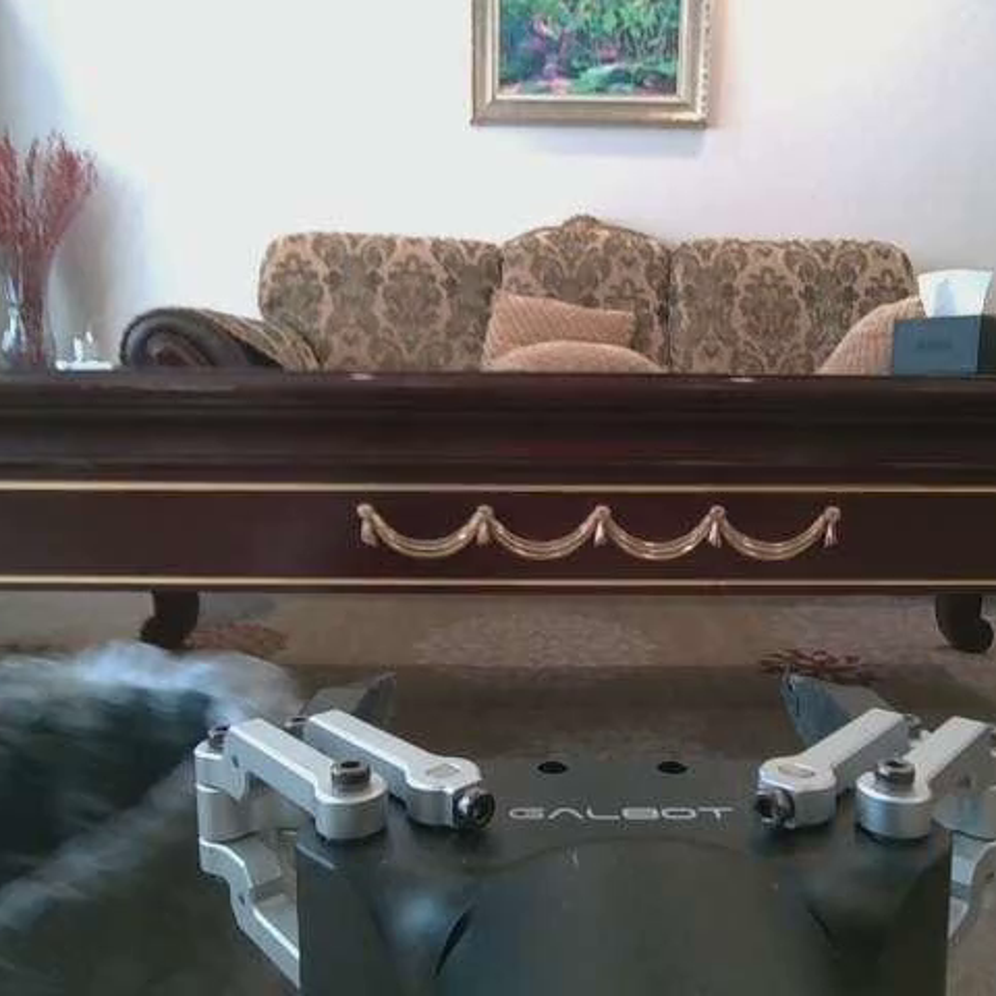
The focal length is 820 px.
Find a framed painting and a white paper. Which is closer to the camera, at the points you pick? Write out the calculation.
Framed painting: at (555, 61), depth ≈ 273.1 cm
White paper: at (951, 291), depth ≈ 114.1 cm
Compare the depths: 114.1 < 273.1
Closer: white paper
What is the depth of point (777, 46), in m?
2.73
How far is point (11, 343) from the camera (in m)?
2.67
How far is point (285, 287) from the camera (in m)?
2.53
